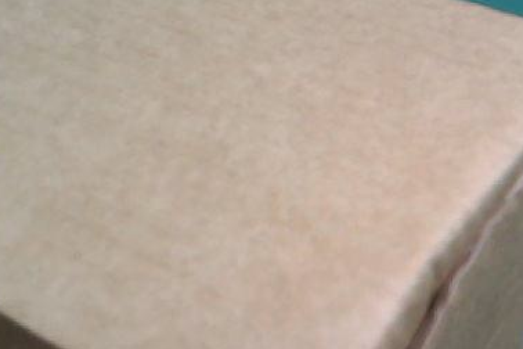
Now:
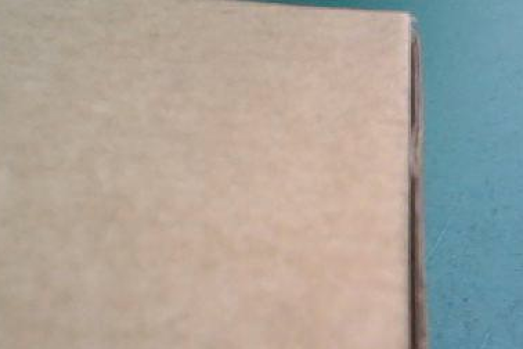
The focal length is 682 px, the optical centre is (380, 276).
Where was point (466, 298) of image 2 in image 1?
out of view
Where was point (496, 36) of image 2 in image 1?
out of view
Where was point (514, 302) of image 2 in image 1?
out of view
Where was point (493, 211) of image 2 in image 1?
out of view
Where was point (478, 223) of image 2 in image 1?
out of view
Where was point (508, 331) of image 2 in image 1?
out of view
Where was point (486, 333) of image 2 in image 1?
out of view
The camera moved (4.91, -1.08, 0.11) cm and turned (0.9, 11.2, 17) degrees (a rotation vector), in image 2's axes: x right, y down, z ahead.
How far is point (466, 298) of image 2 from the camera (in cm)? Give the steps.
In image 1: out of view, so can't triangulate
Depth ≈ 28.6 cm
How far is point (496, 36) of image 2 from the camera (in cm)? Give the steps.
In image 1: out of view, so can't triangulate
Depth ≈ 35.2 cm
